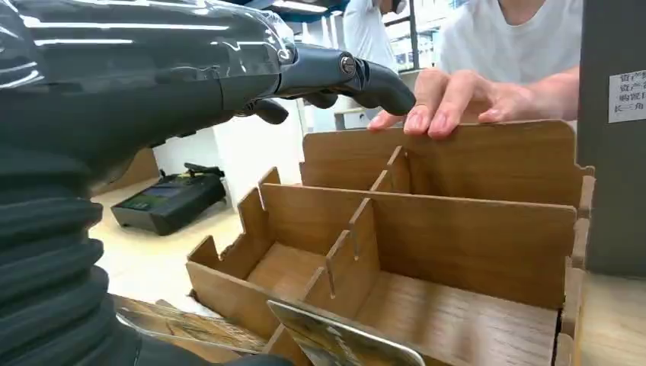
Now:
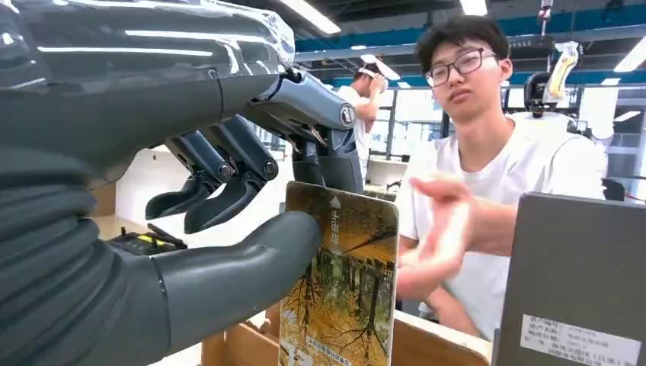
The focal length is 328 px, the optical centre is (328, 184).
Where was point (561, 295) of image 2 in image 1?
out of view
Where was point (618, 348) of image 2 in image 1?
out of view
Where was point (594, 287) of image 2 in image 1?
out of view
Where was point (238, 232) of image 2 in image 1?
[269, 146]
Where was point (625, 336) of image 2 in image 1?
out of view
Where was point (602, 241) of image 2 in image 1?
out of view
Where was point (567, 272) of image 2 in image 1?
out of view
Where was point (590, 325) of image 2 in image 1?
out of view
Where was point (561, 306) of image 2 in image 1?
out of view
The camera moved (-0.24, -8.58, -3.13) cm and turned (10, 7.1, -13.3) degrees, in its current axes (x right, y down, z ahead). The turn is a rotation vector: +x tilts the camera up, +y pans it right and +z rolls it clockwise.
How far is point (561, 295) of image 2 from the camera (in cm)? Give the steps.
In image 1: out of view, so can't triangulate
Depth by eye ≈ 22.0 cm
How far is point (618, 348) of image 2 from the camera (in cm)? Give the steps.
In image 1: out of view, so can't triangulate
Depth by eye ≈ 21.1 cm
